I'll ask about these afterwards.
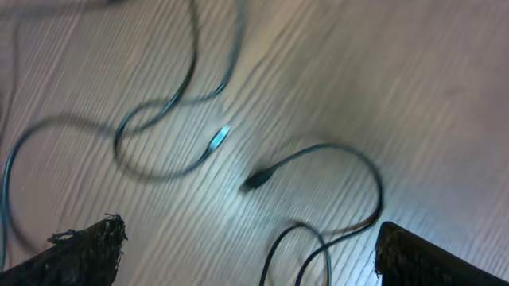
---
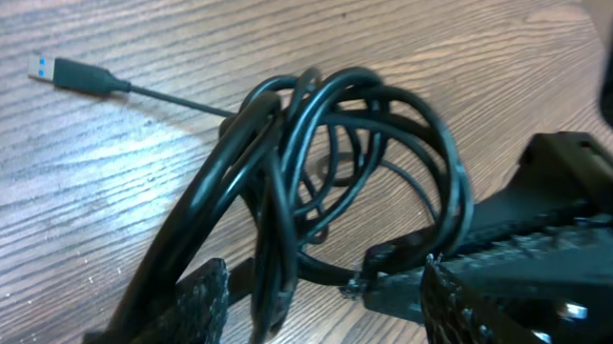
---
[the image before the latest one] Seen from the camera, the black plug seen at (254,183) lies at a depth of 30 centimeters.
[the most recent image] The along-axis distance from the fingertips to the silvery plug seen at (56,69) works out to 12 centimeters.
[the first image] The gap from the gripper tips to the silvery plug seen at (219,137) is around 21 centimeters.
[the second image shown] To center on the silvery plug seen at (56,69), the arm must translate left.
